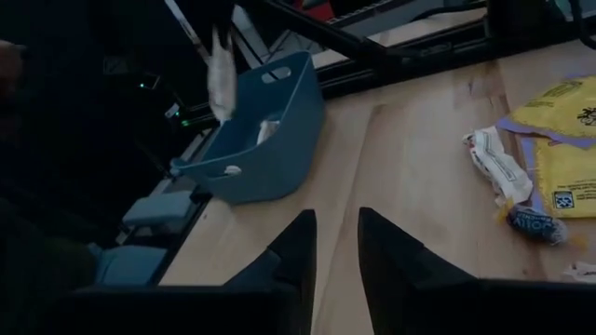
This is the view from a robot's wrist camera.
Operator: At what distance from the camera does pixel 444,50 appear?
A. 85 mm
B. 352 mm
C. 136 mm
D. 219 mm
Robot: B
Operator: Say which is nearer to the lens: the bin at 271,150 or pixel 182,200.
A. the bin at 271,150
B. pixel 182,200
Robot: A
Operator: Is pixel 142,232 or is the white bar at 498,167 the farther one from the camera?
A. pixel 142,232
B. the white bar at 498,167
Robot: A
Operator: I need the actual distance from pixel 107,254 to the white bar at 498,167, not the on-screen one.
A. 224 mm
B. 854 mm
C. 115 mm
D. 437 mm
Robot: B
